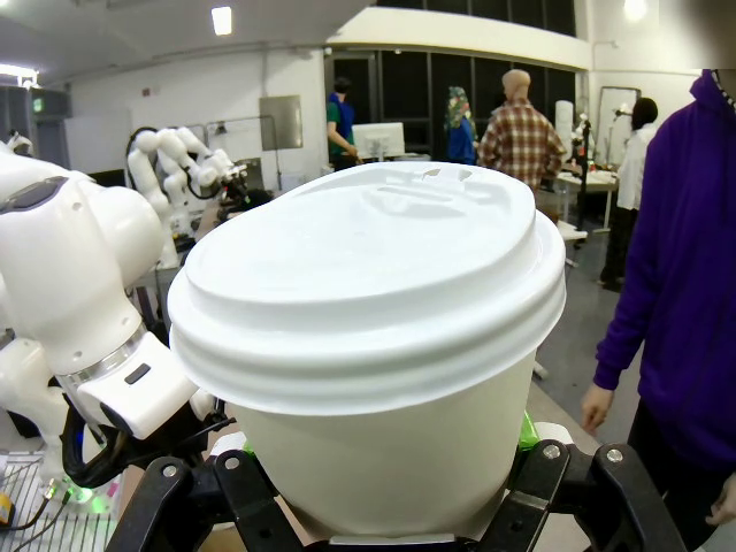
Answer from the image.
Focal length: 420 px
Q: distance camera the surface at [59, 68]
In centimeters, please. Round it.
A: approximately 371 cm
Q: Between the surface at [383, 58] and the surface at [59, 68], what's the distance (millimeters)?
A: approximately 4772 mm
